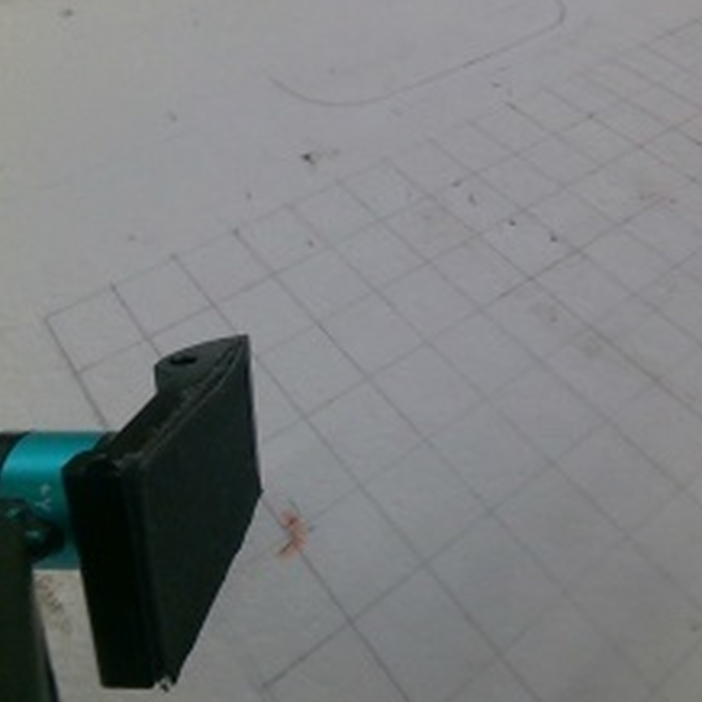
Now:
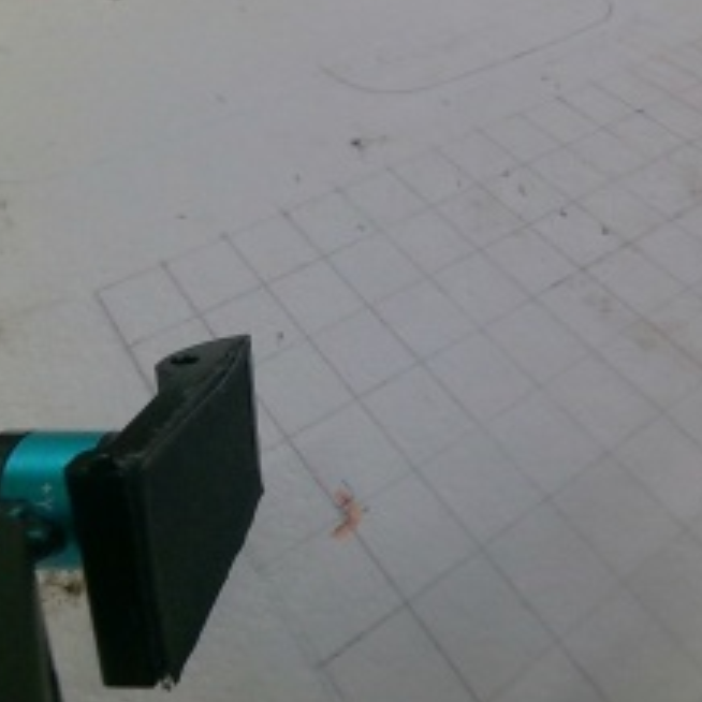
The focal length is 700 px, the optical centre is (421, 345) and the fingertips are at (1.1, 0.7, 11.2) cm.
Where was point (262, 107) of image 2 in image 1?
[213, 124]
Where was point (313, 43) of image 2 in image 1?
[266, 56]
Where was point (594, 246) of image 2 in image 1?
[542, 254]
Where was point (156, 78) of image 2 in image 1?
[107, 97]
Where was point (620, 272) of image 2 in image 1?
[567, 280]
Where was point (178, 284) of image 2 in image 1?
[127, 308]
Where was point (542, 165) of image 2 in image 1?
[492, 174]
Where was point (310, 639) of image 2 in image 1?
[254, 660]
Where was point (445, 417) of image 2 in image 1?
[392, 432]
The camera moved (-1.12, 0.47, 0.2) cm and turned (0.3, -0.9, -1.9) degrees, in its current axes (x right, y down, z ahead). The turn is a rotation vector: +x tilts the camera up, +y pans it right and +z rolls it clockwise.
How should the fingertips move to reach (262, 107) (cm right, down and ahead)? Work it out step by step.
Same point in image 1: (213, 124)
Lens distortion: small
With the camera's turn undone = (213, 124) rotated by (-0.3, 0.9, 1.9) degrees = (233, 122)
Disparity in x = 233 − 262 = -29 px
Pixels from centre = 233 − 421 = -188 px
Depth = (focal length × move right − pixels from centre × move ahead) ÷ disparity = (700 × (-1.12) − (-188) × 0.2) ÷ (-29) = (-784 − (-37.6)) ÷ (-29) = -746.4 ÷ (-29) = 25.7 cm
Right of the camera = (x − centre x) × depth ÷ focal length = (262 − 421) × 25.7 ÷ 700 = -5.8 cm
Down from the camera = (y − centre y) × depth ÷ focal length = (107 − 345) × 25.7 ÷ 700 = -8.7 cm
Offset = (right, down, depth) − fingertips = (-5.8, -8.7, 25.7) − (1.1, 0.7, 11.2) = (-6.9, -9.4, 14.5) cm
Between the fingers? no
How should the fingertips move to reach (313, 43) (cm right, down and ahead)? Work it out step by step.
Same point in image 1: (266, 56)
Lens distortion: small
With the camera's turn undone = (266, 56) rotated by (-0.3, 0.9, 1.9) degrees = (287, 56)
Disparity in x = 287 − 313 = -26 px
Pixels from centre = 287 − 421 = -134 px
Depth = (focal length × move right − pixels from centre × move ahead) ÷ disparity = (700 × (-1.12) − (-134) × 0.2) ÷ (-26) = (-784 − (-26.8)) ÷ (-26) = -757.2 ÷ (-26) = 29.1 cm
Right of the camera = (x − centre x) × depth ÷ focal length = (313 − 421) × 29.1 ÷ 700 = -4.5 cm
Down from the camera = (y − centre y) × depth ÷ focal length = (43 − 345) × 29.1 ÷ 700 = -12.6 cm
Offset = (right, down, depth) − fingertips = (-4.5, -12.6, 29.1) − (1.1, 0.7, 11.2) = (-5.6, -13.3, 17.9) cm
Between the fingers? no
